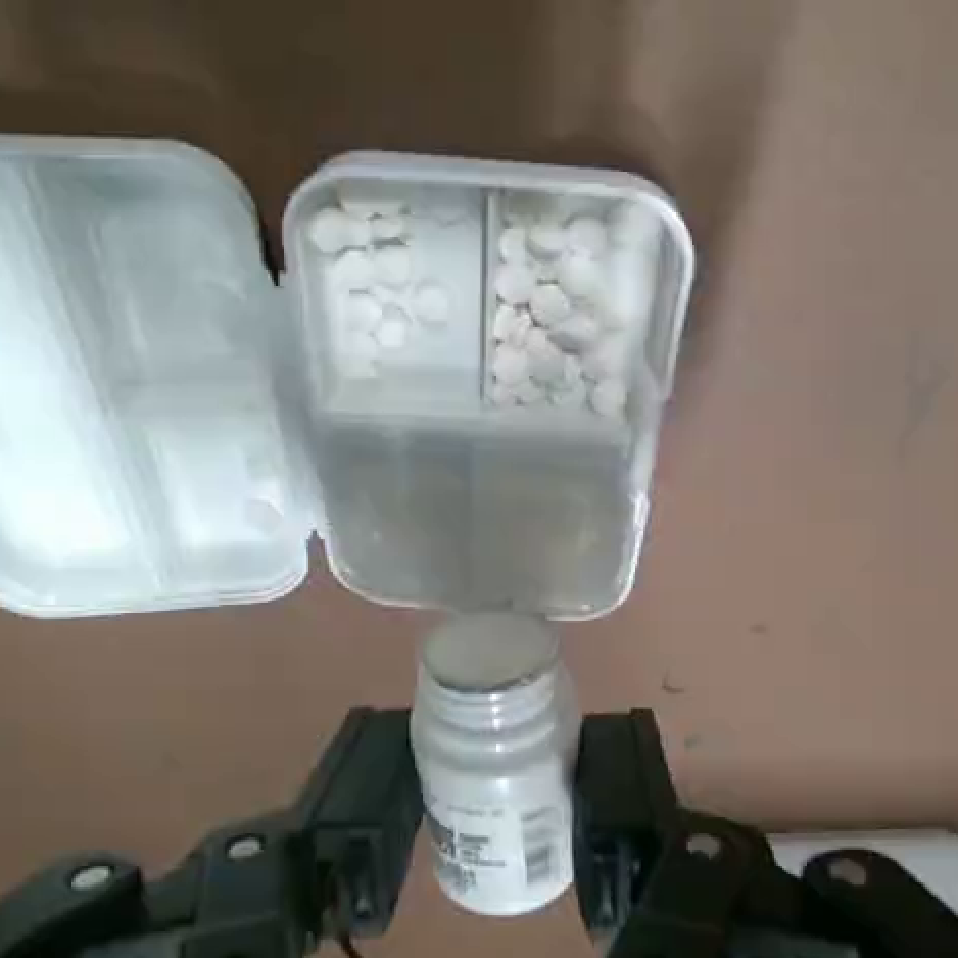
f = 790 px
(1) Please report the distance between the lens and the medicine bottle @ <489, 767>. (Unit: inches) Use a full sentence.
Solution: From the viewpoint of this photo, the medicine bottle @ <489, 767> is 4.8 in away.
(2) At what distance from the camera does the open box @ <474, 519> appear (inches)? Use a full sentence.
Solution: The open box @ <474, 519> has a depth from the camera of 7.3 in.
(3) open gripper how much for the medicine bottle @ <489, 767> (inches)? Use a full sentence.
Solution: In reality, the medicine bottle @ <489, 767> is 1.0 in wide.
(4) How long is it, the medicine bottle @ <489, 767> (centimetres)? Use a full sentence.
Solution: The actual length of the medicine bottle @ <489, 767> is close to 5.3 cm.
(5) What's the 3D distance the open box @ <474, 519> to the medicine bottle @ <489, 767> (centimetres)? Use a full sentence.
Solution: The actual distance between the open box @ <474, 519> and the medicine bottle @ <489, 767> is close to 7.4 cm.
